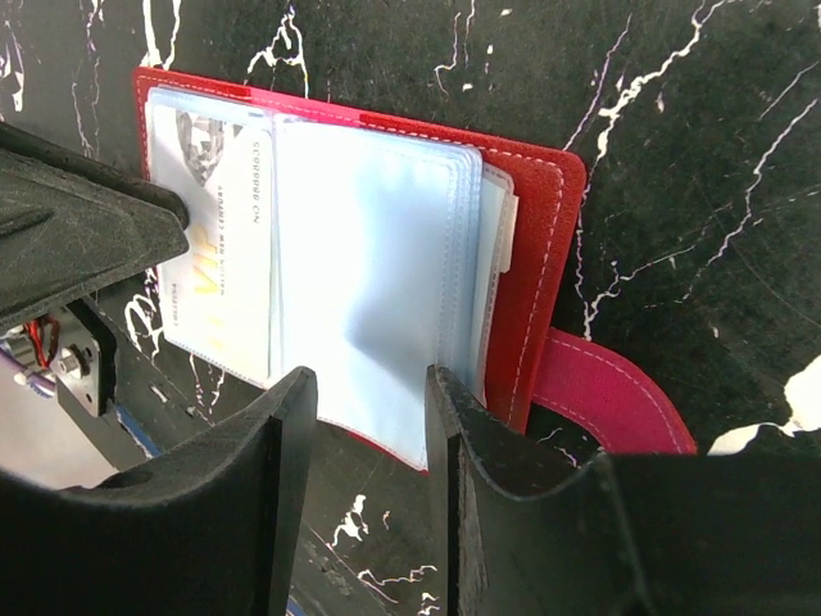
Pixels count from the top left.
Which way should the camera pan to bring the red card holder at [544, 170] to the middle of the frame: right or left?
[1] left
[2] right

2

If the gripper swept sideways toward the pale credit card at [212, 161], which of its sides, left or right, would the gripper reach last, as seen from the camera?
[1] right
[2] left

2

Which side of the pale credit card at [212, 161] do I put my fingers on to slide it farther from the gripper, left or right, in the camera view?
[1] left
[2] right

2

